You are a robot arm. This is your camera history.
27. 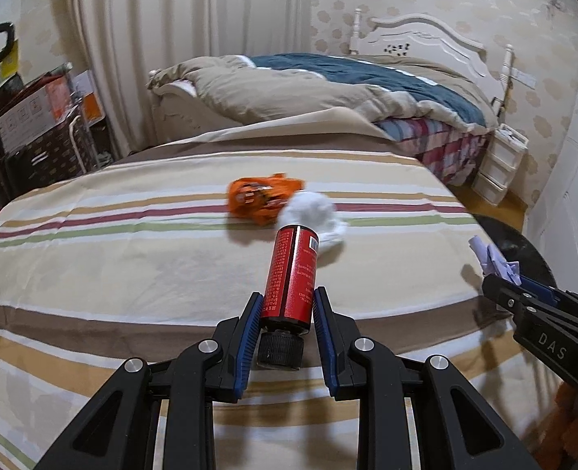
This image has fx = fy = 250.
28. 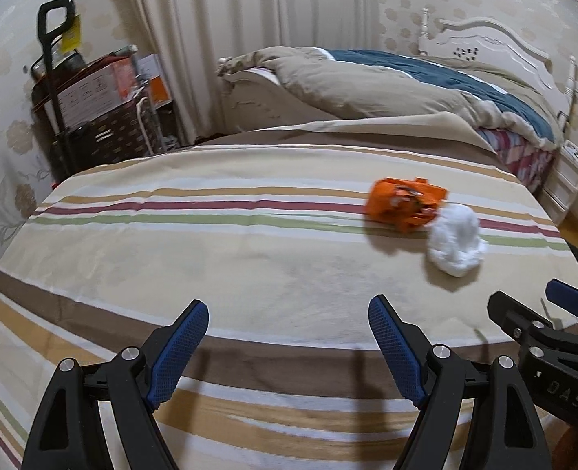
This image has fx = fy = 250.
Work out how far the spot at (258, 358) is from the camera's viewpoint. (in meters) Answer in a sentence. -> From the lens, the spot at (258, 358) is about 0.124 metres away.
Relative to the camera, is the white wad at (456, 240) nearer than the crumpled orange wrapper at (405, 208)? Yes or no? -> Yes.
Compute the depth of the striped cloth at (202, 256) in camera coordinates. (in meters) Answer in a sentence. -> The striped cloth at (202, 256) is at a depth of 0.178 metres.
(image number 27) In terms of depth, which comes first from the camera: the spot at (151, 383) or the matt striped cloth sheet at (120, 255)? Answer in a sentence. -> Of the spot at (151, 383) and the matt striped cloth sheet at (120, 255), nearest the camera position is the spot at (151, 383).
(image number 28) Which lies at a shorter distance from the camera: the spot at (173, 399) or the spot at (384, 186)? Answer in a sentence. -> When the spot at (173, 399) and the spot at (384, 186) are compared by distance to the camera, the closer is the spot at (173, 399).
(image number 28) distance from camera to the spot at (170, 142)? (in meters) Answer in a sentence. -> From where the picture was taken, the spot at (170, 142) is about 1.511 metres away.
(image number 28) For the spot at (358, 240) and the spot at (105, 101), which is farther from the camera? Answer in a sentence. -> Seen from the camera, of the spot at (358, 240) and the spot at (105, 101) the further one is the spot at (105, 101).
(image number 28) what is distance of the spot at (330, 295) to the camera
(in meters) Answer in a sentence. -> Looking through the camera, the spot at (330, 295) is about 0.151 metres away.
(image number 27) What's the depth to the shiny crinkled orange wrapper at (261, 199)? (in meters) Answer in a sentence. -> The z-distance from the camera to the shiny crinkled orange wrapper at (261, 199) is 0.197 metres.
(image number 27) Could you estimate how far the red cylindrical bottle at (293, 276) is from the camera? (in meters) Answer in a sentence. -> In camera coordinates, the red cylindrical bottle at (293, 276) has a depth of 0.111 metres.
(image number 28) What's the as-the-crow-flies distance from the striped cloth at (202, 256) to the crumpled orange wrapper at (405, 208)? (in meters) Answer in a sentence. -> The distance from the striped cloth at (202, 256) to the crumpled orange wrapper at (405, 208) is 0.152 metres.
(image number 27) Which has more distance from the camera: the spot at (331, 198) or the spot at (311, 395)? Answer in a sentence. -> Of the spot at (311, 395) and the spot at (331, 198), the one farther from the camera is the spot at (331, 198).
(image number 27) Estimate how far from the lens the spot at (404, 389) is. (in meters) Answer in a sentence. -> The z-distance from the camera to the spot at (404, 389) is 0.063 metres.
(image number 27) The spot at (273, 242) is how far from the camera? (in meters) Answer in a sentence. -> Looking through the camera, the spot at (273, 242) is about 0.204 metres away.
